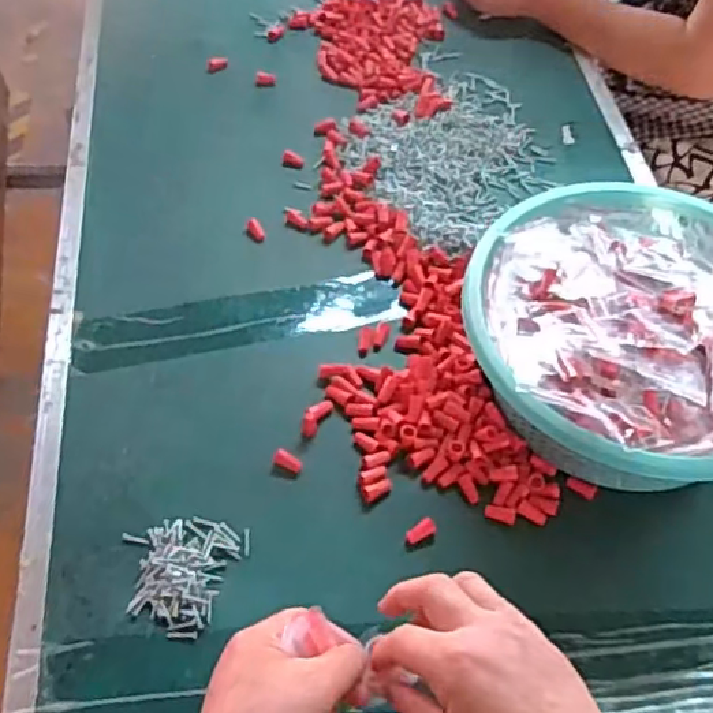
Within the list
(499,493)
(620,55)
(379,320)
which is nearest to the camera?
(499,493)

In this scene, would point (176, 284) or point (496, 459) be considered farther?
point (176, 284)

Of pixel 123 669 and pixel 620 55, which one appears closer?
pixel 123 669

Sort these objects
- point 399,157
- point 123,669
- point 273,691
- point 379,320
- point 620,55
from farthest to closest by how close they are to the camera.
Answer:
1. point 620,55
2. point 399,157
3. point 379,320
4. point 123,669
5. point 273,691

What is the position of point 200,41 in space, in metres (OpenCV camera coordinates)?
(-0.187, -0.374, 0.955)

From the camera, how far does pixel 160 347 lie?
0.70 meters

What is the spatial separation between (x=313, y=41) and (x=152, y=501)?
2.011 feet

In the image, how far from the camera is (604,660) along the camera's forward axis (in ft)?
1.81

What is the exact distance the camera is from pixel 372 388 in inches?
26.54

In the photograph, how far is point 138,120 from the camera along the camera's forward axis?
0.86 meters

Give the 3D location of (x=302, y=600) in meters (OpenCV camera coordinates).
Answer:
(-0.039, 0.174, 0.568)

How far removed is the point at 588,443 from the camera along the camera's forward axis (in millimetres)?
545

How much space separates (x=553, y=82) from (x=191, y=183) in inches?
17.57

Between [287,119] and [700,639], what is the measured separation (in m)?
0.64

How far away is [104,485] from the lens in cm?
61.7

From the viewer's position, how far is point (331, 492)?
616 millimetres

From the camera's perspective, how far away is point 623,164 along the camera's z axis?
33.93 inches

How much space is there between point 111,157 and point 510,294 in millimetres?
449

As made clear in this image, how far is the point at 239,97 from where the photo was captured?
2.973 ft

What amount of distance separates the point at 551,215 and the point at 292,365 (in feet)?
0.82

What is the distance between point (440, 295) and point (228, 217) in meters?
0.23

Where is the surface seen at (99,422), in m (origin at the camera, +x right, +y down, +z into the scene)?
(-0.211, 0.054, 0.650)

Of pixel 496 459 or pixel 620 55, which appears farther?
pixel 620 55
